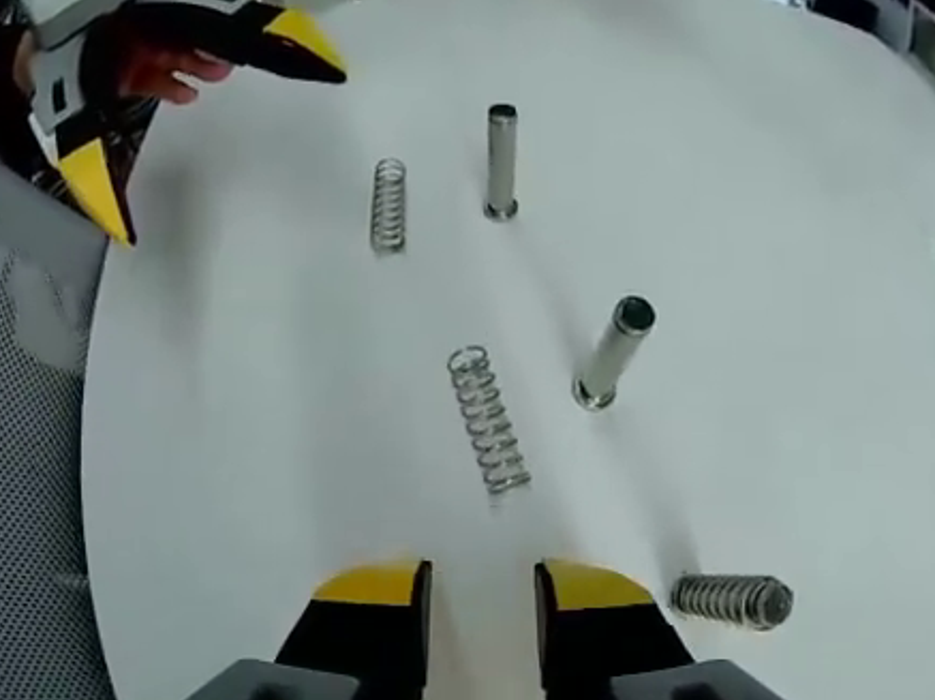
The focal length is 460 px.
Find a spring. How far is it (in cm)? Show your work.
Pixel: (469, 364)
Endpoints: (463, 350), (509, 486)
Size in the image = √((509 - 463)² + (486 - 350)²) = 144 px
Actual size ≈ 5.6 cm
Depth = focal length · actual size / size in the image = 460 · 5.6 / 144 = 17.9 cm
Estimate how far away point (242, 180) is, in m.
0.236
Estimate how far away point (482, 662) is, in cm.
13.0
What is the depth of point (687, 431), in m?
0.162
